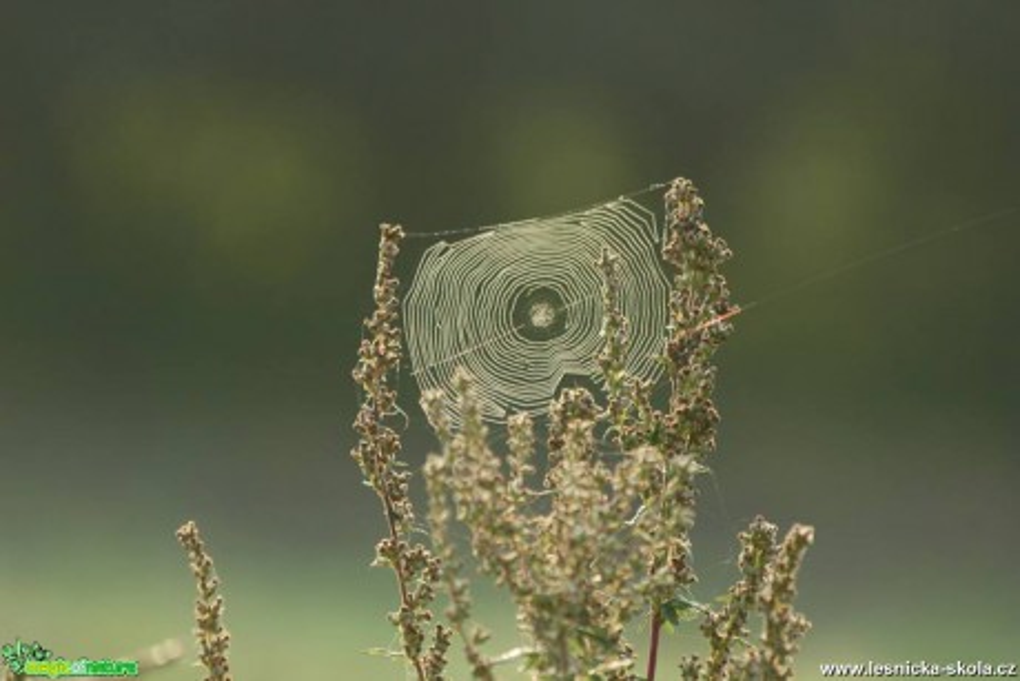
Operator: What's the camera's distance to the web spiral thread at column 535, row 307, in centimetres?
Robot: I'd say 73.8cm.
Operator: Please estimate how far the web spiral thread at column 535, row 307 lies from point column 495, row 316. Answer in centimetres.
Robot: Approximately 1.6cm.
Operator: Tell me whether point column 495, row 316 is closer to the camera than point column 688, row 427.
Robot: no
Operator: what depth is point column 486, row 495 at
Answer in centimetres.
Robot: Around 45.3cm.
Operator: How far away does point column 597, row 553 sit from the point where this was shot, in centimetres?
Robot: 45.2cm.
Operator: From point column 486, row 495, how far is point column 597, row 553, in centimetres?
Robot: They're about 2.7cm apart.
